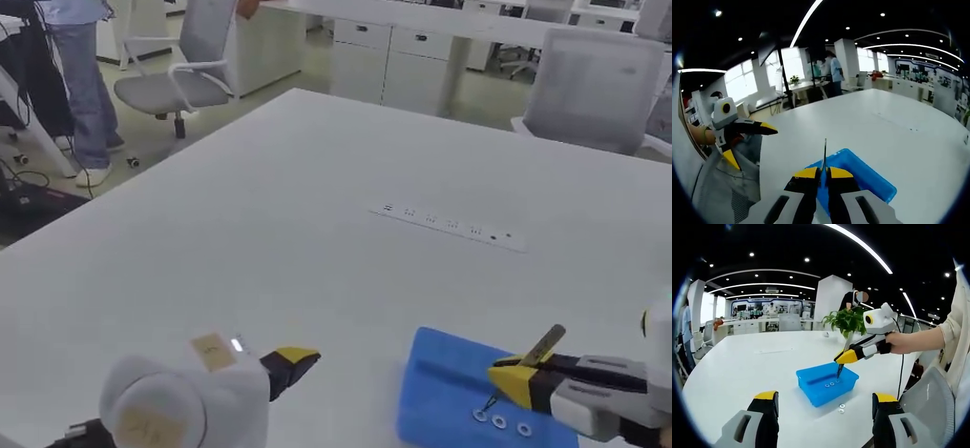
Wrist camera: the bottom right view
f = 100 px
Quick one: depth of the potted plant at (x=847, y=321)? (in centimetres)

Its depth is about 68.2cm.

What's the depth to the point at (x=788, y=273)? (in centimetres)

299.3cm, roughly.

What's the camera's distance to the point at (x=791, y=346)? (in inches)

The camera is 24.5in from the point at (x=791, y=346).

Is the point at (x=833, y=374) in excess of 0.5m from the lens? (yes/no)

No.

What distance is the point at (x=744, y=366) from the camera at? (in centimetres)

The depth is 31.4cm.

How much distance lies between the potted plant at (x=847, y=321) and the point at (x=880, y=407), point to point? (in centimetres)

~66.4cm

